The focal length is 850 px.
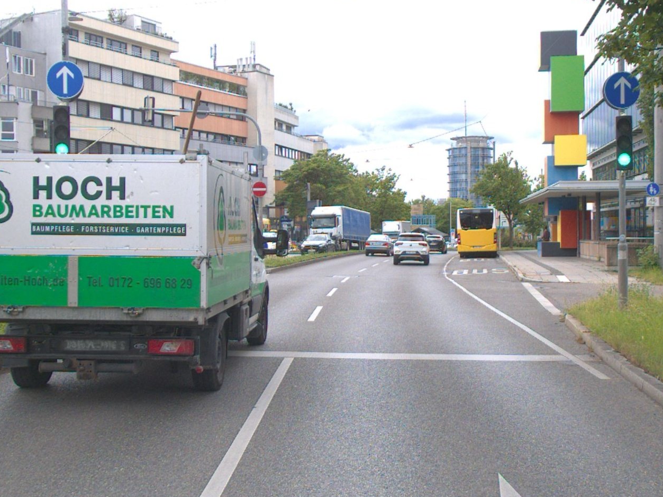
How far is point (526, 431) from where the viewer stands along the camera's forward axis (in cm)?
680

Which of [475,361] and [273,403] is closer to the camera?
[273,403]

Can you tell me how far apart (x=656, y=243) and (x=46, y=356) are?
2439 cm

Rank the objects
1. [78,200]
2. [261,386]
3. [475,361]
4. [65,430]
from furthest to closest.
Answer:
1. [475,361]
2. [261,386]
3. [65,430]
4. [78,200]

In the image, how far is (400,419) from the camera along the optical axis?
7165 millimetres

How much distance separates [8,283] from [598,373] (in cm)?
622

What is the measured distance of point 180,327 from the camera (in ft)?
20.7

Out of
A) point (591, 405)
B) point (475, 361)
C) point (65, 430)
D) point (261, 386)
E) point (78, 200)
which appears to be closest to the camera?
point (78, 200)

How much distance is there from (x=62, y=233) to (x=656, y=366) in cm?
600

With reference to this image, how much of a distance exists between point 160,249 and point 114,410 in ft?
5.96

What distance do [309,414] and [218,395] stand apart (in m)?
1.13

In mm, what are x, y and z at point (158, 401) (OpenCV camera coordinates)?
(-1567, 1322, 7811)

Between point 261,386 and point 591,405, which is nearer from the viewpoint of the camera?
point 591,405

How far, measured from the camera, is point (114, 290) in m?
6.25

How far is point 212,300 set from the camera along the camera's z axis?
714 centimetres

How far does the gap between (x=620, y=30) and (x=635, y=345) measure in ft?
12.9

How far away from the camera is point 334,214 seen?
77.8 m

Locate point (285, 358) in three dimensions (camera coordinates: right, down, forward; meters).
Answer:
(-0.56, 1.28, 10.44)

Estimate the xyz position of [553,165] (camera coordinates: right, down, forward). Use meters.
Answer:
(12.54, -4.48, 48.02)

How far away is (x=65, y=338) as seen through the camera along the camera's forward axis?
287 inches

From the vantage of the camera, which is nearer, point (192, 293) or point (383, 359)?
point (192, 293)

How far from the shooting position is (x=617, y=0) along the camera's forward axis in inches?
324

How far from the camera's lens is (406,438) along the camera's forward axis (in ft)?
21.2
